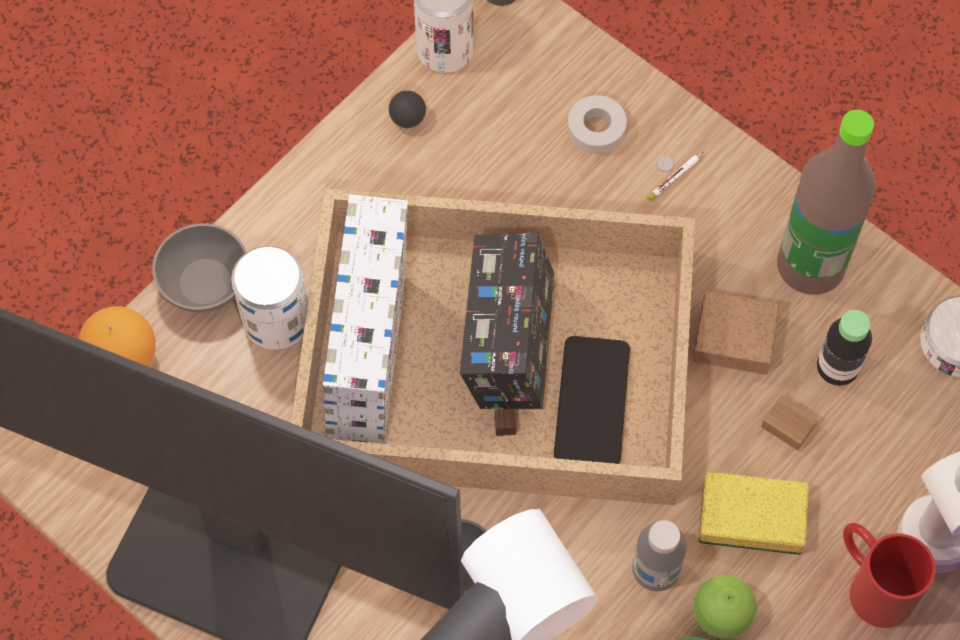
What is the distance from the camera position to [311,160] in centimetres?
221.3

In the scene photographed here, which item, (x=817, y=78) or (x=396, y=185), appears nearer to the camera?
(x=396, y=185)

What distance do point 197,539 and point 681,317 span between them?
55.2cm

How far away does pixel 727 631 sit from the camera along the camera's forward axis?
1936 millimetres

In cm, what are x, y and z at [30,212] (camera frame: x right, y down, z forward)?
(-67.6, -16.2, 294.0)

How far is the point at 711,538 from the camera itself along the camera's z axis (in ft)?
6.563

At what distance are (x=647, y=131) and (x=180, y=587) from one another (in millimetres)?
734

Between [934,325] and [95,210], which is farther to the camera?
[95,210]

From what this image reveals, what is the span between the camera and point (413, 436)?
2.067 m

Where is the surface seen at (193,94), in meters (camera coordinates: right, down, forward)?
(-0.444, -0.349, 3.027)

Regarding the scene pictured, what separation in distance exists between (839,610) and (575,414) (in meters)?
0.339

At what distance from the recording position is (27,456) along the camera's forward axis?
2.063 meters

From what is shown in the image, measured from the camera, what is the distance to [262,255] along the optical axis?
2039 mm

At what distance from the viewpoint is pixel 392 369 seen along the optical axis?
2.057 m

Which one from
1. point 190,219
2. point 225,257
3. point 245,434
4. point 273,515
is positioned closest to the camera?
point 245,434

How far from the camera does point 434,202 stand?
2.105 metres

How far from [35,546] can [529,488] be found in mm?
969
